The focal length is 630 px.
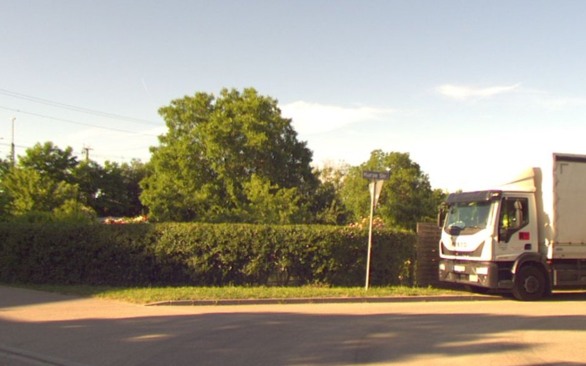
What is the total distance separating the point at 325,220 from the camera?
51.6m

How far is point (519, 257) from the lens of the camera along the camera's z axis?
15.5 meters

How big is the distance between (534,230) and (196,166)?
4159 centimetres

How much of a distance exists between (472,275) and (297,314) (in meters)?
5.38

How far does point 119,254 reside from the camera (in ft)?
53.0

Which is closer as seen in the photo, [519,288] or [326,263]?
[519,288]

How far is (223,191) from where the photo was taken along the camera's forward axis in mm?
52234

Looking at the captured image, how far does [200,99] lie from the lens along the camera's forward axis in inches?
2153

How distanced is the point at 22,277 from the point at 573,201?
14760 mm

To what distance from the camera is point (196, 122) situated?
53935 millimetres

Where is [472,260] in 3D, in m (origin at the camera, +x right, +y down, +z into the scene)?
(4.45, 1.88, 15.74)

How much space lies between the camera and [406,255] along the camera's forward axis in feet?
56.6

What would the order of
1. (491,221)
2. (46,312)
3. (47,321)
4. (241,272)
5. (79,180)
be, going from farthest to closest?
(79,180)
(491,221)
(241,272)
(46,312)
(47,321)

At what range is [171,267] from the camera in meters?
16.1

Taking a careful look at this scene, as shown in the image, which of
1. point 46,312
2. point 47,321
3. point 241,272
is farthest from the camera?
point 241,272

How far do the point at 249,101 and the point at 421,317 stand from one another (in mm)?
43394

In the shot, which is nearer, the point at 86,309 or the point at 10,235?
the point at 86,309

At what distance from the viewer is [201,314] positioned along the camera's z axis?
40.2ft

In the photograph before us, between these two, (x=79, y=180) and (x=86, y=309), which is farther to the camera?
(x=79, y=180)

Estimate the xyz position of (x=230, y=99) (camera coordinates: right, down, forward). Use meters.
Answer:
(-5.39, -6.91, 53.73)

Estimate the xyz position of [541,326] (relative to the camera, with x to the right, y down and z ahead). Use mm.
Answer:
(4133, 2326, 10520)

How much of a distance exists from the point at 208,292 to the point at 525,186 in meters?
8.46

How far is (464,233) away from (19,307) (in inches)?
427
